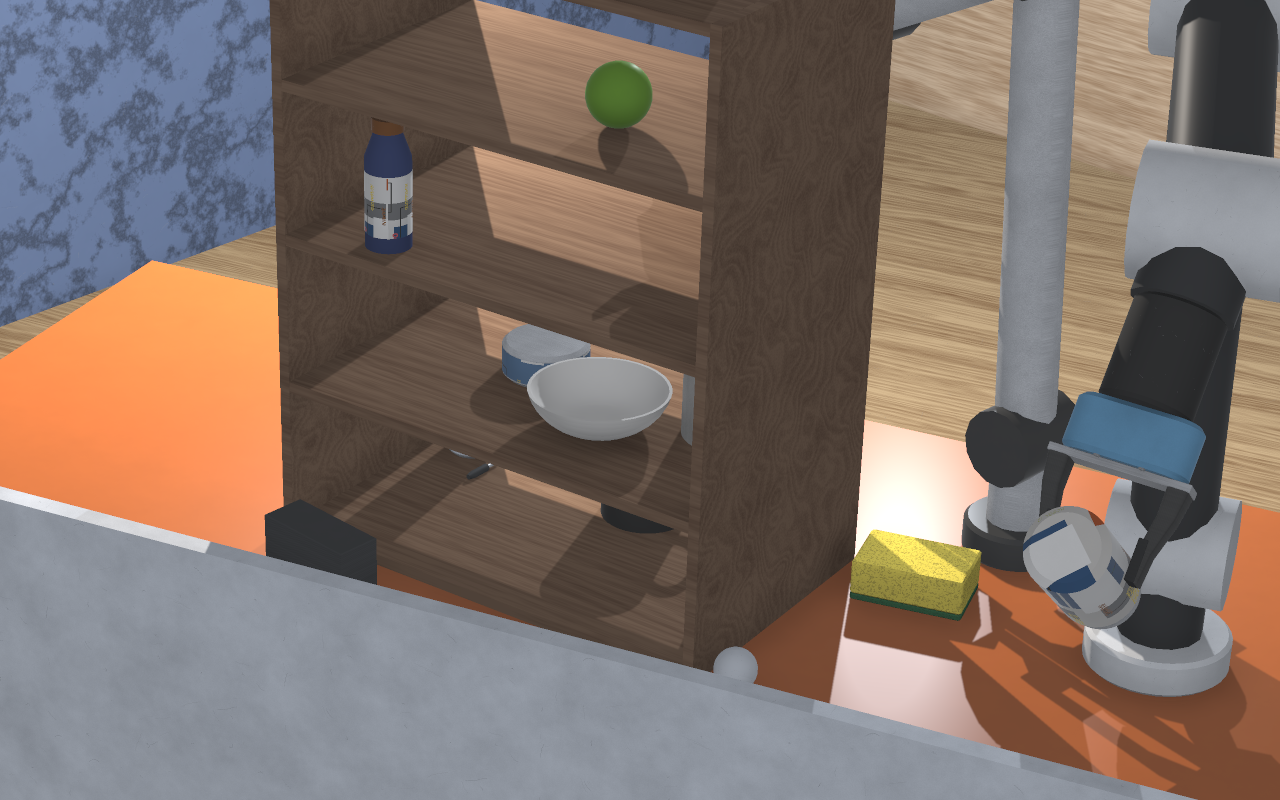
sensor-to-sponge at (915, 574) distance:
2.71m
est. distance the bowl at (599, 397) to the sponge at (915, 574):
0.34m
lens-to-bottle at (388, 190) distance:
2.62m
